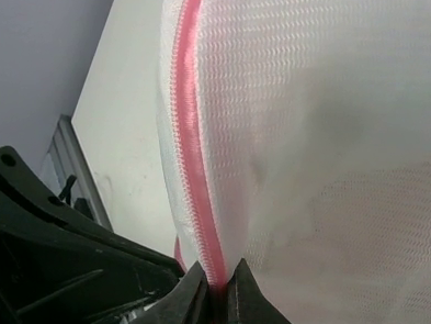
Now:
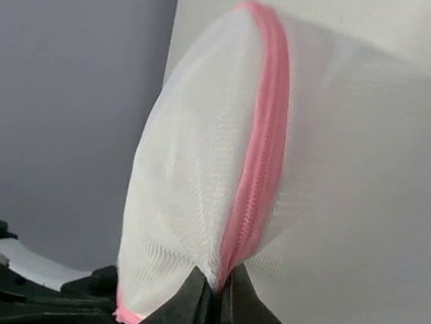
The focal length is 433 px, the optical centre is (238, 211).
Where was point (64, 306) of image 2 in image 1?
moved
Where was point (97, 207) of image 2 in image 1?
hidden
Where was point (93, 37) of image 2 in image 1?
out of view
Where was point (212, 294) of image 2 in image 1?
on the gripper
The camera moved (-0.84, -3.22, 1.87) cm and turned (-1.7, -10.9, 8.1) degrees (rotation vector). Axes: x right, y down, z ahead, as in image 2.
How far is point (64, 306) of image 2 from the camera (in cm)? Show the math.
In image 1: it moved, so can't triangulate
Estimated depth ≈ 25.5 cm
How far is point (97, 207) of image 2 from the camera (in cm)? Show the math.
In image 1: hidden, so can't triangulate
Estimated depth ≈ 75.8 cm
